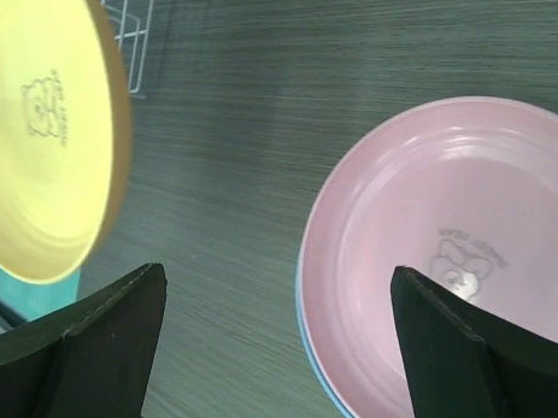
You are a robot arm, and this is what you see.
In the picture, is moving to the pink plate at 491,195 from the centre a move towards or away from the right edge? towards
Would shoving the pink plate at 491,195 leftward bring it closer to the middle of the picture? yes
